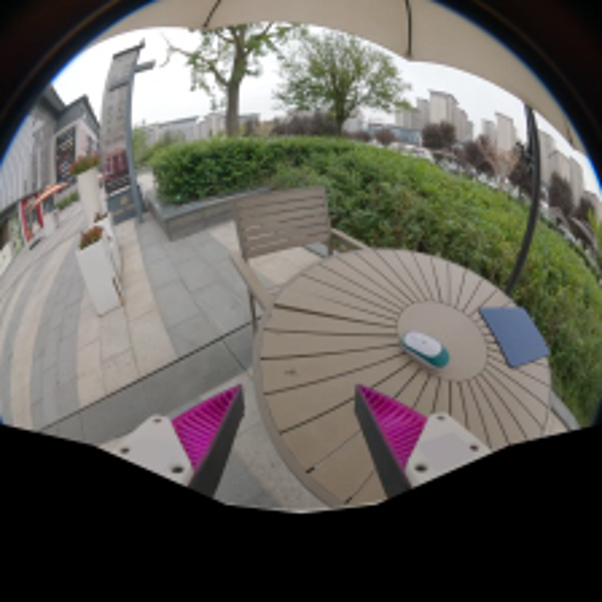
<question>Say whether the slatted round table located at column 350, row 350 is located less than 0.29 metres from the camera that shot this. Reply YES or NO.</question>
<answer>NO</answer>
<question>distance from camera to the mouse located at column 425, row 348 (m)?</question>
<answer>0.387 metres</answer>
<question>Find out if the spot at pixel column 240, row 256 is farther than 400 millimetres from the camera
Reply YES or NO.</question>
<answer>YES</answer>
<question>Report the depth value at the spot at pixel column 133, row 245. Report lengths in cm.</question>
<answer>261.1 centimetres</answer>
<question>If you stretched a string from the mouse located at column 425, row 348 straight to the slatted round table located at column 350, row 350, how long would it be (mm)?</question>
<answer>144 millimetres</answer>
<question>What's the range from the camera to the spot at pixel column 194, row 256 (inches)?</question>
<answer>90.2 inches</answer>
